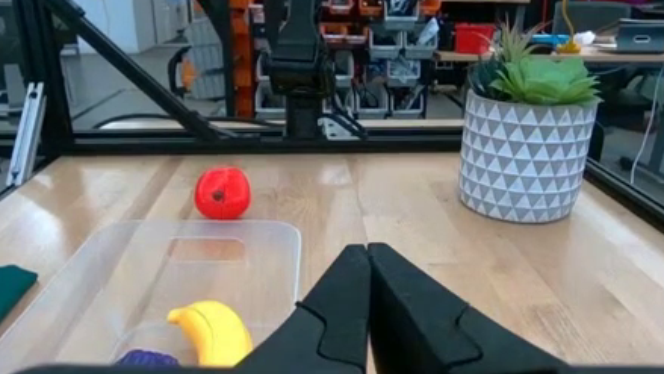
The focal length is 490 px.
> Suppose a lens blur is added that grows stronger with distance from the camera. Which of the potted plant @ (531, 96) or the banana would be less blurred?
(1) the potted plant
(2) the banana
2
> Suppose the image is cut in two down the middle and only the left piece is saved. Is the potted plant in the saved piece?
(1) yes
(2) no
2
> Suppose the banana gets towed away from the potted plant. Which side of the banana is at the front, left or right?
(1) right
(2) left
2
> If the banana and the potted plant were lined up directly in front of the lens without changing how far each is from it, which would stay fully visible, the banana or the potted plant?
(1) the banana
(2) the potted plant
1
